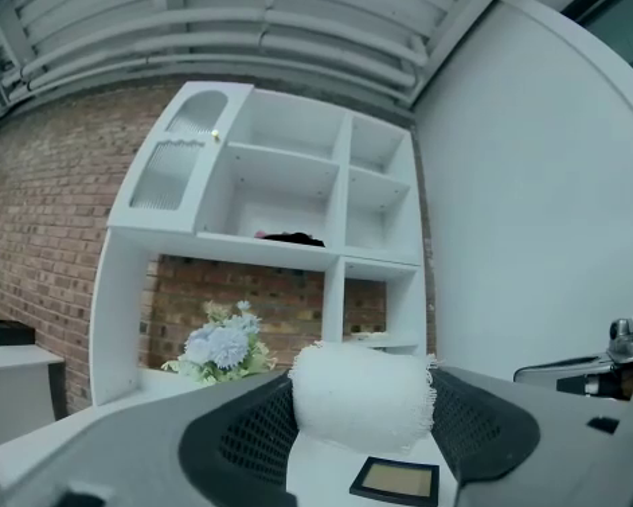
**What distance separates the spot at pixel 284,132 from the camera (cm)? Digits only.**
89.5

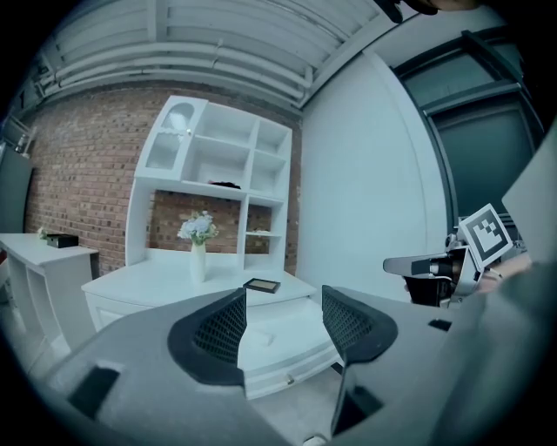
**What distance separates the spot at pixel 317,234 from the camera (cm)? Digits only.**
106.7

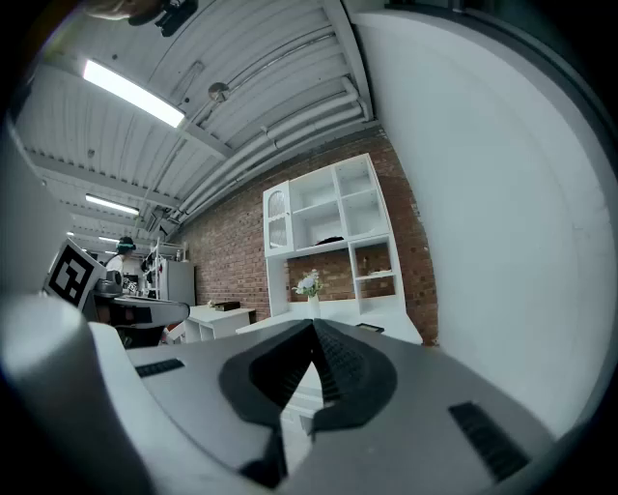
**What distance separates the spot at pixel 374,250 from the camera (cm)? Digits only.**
112.4

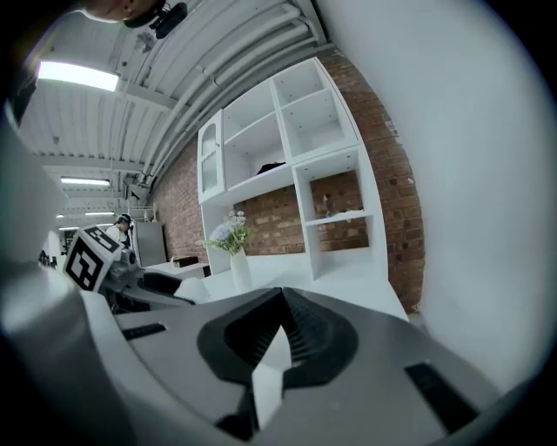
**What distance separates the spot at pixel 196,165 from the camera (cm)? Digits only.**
142.6

